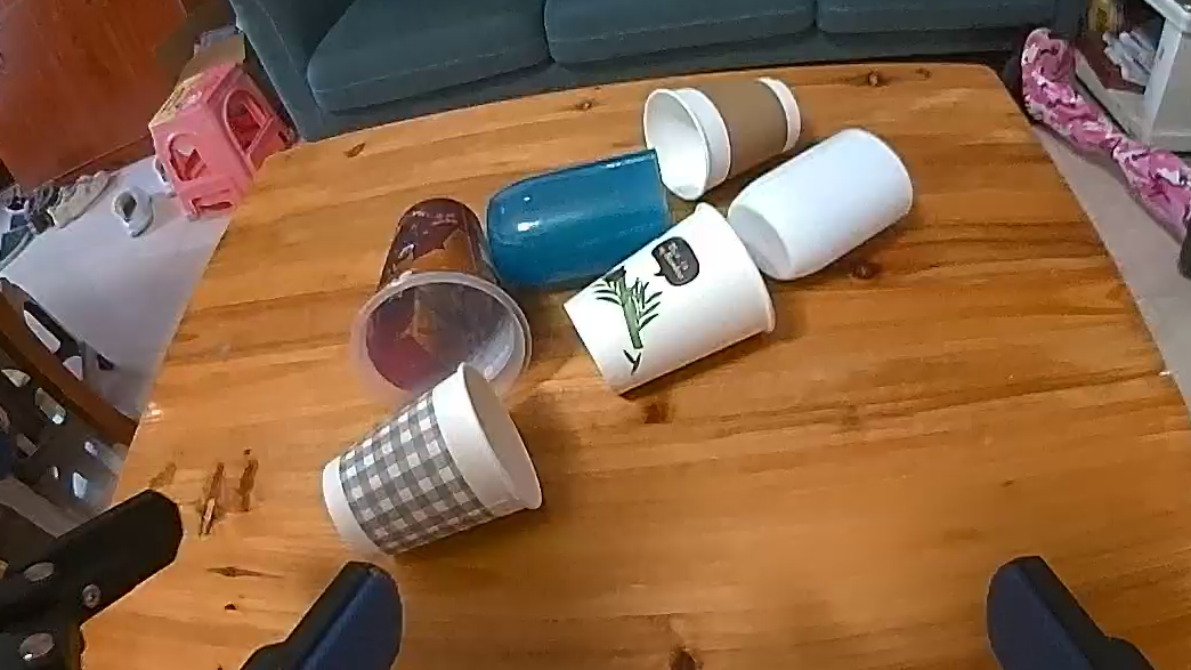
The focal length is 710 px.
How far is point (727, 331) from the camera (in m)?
0.325
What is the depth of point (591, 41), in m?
1.315
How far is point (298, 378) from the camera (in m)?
0.377
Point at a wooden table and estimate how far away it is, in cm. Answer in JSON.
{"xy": [801, 642], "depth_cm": 27.0}
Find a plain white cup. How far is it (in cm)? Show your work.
Position in the image: (824, 202)
Edges: (795, 156), (851, 253)
Span in pixels = √((851 − 795)² + (253 − 156)²) = 112 px
Physical span ≈ 6.0 cm
Distance from the camera = focal length × physical span ÷ span in pixels = 710 × 6.0 ÷ 112 = 38.0 cm
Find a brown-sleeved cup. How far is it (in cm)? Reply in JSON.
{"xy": [721, 134], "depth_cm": 39.3}
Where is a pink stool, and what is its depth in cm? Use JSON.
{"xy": [213, 134], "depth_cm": 143.3}
